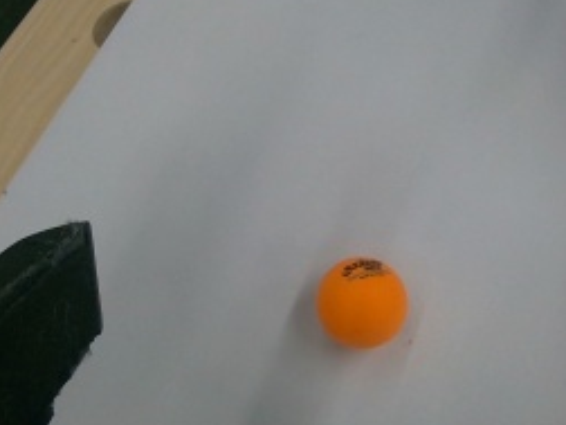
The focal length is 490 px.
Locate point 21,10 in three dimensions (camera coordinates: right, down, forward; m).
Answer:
(-0.737, -0.570, 1.372)

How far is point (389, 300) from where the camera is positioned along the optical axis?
0.681 ft

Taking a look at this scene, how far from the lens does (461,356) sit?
22.8cm

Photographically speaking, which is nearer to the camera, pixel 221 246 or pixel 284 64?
pixel 221 246

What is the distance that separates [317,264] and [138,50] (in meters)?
0.193

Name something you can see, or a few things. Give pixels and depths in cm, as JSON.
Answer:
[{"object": "ball", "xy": [362, 302], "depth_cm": 20.6}]

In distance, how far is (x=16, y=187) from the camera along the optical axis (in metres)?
0.303

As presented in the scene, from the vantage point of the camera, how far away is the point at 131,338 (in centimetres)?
25.6

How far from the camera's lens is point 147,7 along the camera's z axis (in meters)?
0.343

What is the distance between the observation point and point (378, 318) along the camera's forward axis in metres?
0.206

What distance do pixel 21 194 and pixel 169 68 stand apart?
0.121 metres

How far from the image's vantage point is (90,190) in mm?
294

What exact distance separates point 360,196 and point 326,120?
0.174 feet

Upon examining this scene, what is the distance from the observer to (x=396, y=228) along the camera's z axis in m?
0.257

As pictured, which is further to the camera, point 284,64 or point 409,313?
point 284,64

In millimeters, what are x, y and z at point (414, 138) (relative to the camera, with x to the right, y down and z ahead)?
(75, -42, 275)

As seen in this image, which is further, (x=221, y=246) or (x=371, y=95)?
(x=371, y=95)

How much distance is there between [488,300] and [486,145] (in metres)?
0.087
